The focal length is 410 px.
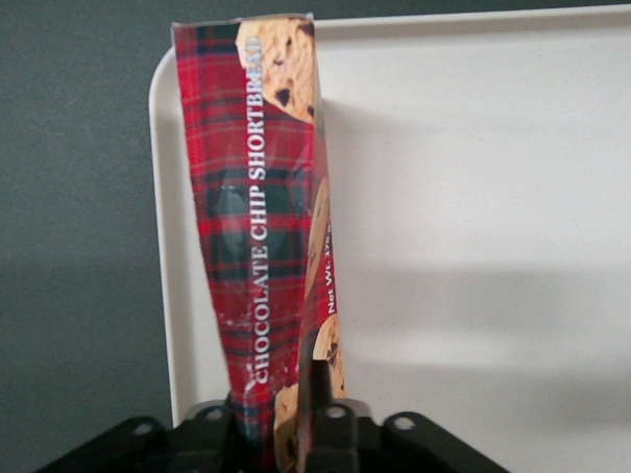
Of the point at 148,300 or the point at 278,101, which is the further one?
the point at 148,300

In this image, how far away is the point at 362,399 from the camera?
0.658 feet

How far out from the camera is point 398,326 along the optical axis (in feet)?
0.650

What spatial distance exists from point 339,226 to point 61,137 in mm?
142

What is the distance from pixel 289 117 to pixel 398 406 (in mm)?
159

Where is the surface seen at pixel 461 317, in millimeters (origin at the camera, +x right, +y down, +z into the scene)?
(72, 40, 198)

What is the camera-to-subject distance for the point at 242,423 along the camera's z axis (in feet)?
0.348

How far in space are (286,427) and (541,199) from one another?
160 mm

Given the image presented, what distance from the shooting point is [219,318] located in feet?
0.346

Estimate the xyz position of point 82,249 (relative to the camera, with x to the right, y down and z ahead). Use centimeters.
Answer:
(-11.5, 0.6, 19.8)

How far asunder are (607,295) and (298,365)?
0.168 metres

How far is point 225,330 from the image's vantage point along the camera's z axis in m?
0.105

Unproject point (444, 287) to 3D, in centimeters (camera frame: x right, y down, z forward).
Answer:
(6.3, 2.5, 19.7)

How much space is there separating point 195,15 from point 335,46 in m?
0.067

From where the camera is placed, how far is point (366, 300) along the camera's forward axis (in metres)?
0.197

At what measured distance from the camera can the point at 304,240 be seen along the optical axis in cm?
10.6

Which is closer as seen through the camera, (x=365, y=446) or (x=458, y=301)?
(x=365, y=446)

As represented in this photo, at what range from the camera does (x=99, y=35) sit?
192 mm

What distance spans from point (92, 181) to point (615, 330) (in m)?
0.266

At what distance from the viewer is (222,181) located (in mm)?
102
